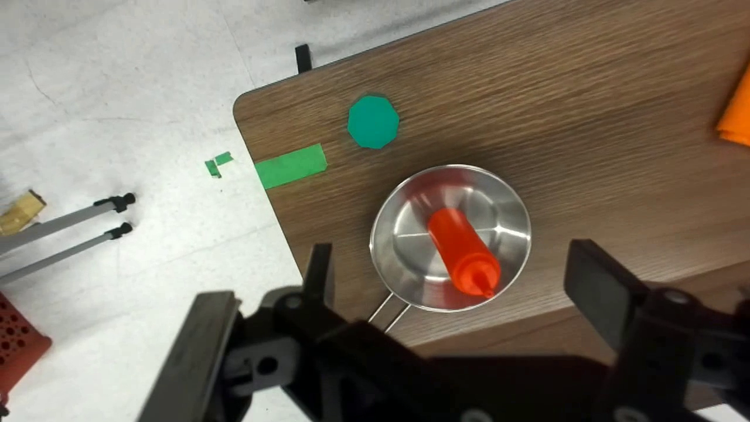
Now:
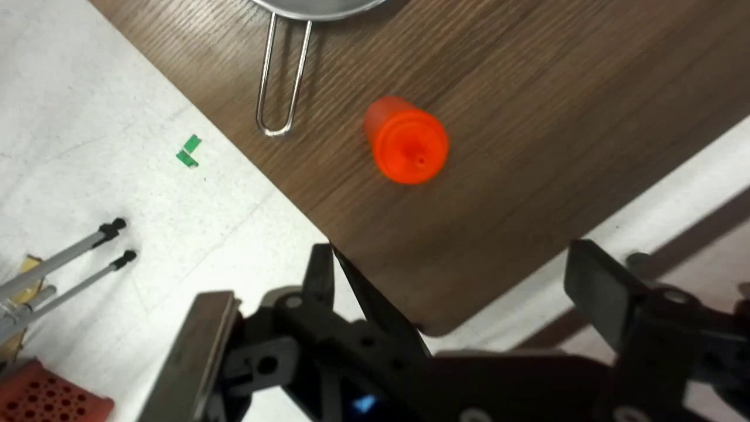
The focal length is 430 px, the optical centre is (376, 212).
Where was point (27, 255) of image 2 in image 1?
[29, 189]
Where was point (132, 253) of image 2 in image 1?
[129, 226]
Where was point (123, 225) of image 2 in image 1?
[132, 201]
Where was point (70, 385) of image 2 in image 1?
[18, 314]
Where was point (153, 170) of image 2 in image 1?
[180, 165]
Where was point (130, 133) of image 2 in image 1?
[173, 128]
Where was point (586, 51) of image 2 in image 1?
hidden
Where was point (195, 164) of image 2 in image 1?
[219, 176]
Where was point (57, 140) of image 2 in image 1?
[104, 107]
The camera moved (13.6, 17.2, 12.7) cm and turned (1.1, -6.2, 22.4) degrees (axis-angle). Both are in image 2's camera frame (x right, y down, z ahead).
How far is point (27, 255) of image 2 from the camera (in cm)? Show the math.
Match in image 1: (29, 189)
Lens distortion: small
Corrected for the turn = (29, 189) rotated by (-1.1, 6.2, -22.4) degrees = (116, 314)
Disparity in x = 116 - 27 = 89 px
Pixels from centre = 116 - 376 = -260 px
Depth = (focal length × move right - pixels from centre × move ahead) / disparity = (430 × 13.6 - (-260) × 12.7) / 89 = (5848 - (-3302)) / 89 = 9150 / 89 = 102.8 cm
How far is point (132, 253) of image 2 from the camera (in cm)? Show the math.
Match in image 1: (129, 226)
Lens distortion: small
Corrected for the turn = (129, 226) rotated by (-1.1, 6.2, -22.4) degrees = (210, 313)
Disparity in x = 210 - 132 = 78 px
Pixels from centre = 210 - 376 = -166 px
Depth = (focal length × move right - pixels from centre × move ahead) / disparity = (430 × 13.6 - (-166) × 12.7) / 78 = (5848 - (-2108.2)) / 78 = 7956.2 / 78 = 102.0 cm
